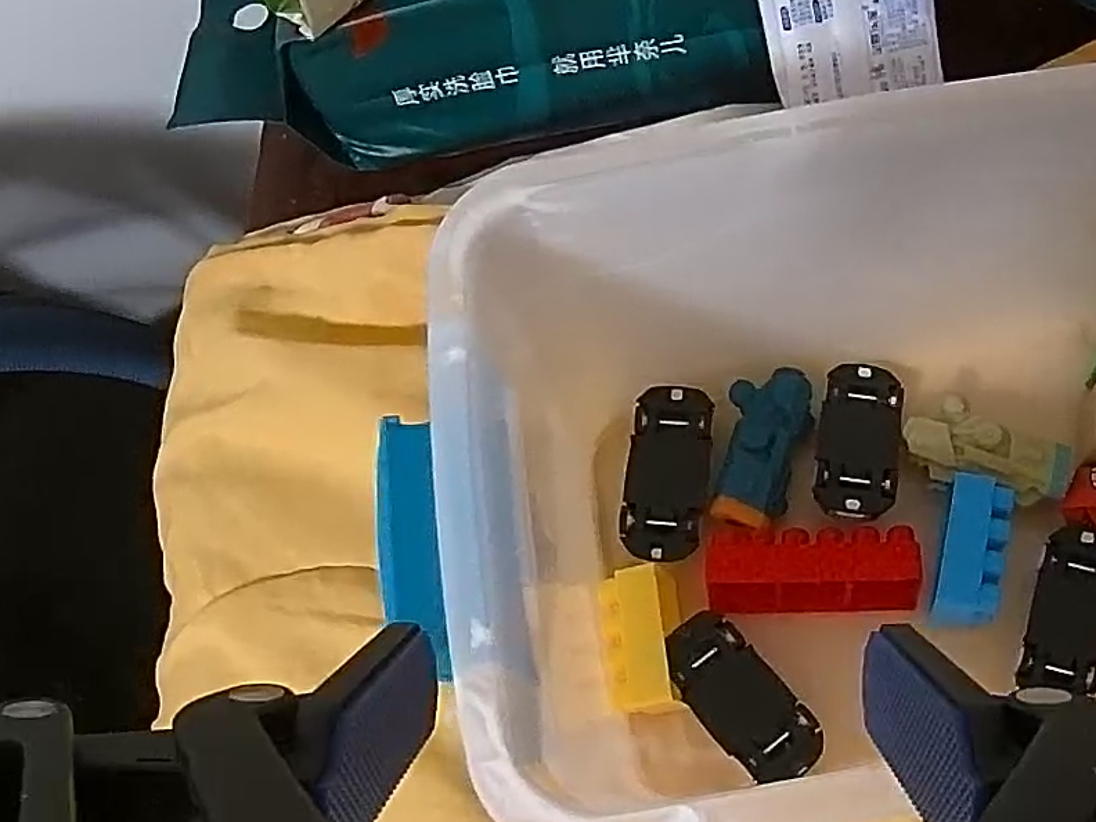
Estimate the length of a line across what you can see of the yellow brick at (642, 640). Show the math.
Actual size ≈ 5.1 cm
Opposite edges: (636, 566), (648, 713)
Size in pixels = √((648 − 636)² + (713 − 566)²) = 147 px
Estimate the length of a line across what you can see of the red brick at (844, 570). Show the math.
Actual size ≈ 7.6 cm
Opposite edges: (703, 570), (923, 570)
Size in pixels = 923 − 703 = 220 px
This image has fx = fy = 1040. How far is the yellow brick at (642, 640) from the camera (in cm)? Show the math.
Distance = focal length × actual size ÷ size in pixels = 1040 × 5.1 ÷ 147 = 36.1 cm
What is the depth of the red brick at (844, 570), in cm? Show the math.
Distance = focal length × actual size ÷ size in pixels = 1040 × 7.6 ÷ 220 = 35.9 cm
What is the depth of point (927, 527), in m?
0.364
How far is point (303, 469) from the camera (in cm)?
41.5
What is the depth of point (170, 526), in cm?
42.2
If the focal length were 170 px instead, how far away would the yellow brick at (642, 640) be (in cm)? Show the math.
Distance = focal length × actual size ÷ size in pixels = 170 × 5.1 ÷ 147 = 5.9 cm
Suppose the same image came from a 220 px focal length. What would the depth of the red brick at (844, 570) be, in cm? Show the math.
Distance = focal length × actual size ÷ size in pixels = 220 × 7.6 ÷ 220 = 7.6 cm
